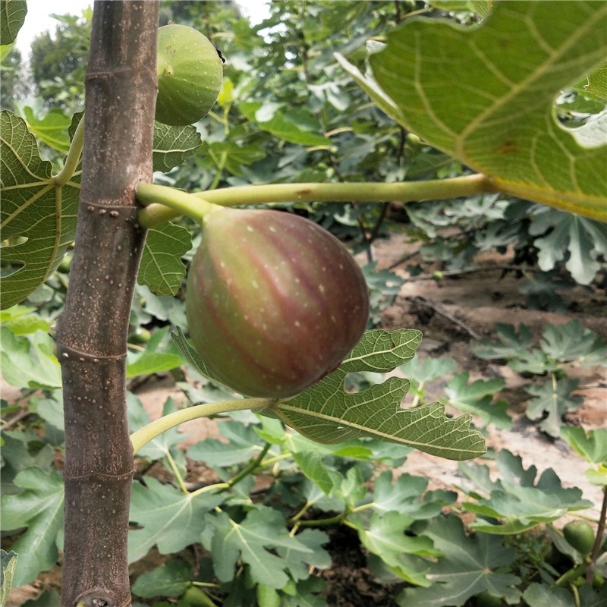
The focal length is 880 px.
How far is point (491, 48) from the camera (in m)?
0.191
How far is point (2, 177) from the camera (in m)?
0.313
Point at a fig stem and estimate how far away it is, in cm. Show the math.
Location: (322, 195)
Opposite edges: (140, 213), (495, 186)
Span in pixels = √((495 - 140)² + (213 - 186)²) = 356 px
True span ≈ 9.2 cm
Depth = focal length · true span / span in pixels = 880 · 9.2 / 356 = 22.7 cm
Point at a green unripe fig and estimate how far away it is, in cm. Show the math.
Location: (272, 301)
Opposite edges: (228, 209), (312, 383)
Span in pixels = √((312 - 228)² + (383 - 209)²) = 193 px
True span ≈ 5.0 cm
Depth = focal length · true span / span in pixels = 880 · 5.0 / 193 = 22.8 cm
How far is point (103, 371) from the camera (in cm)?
24.8
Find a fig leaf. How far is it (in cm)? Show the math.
Location: (371, 402)
Opposite edges: (175, 343), (480, 434)
Span in pixels = √((480 - 175)² + (434 - 343)²) = 318 px
True span ≈ 11.6 cm
Depth = focal length · true span / span in pixels = 880 · 11.6 / 318 = 32.1 cm
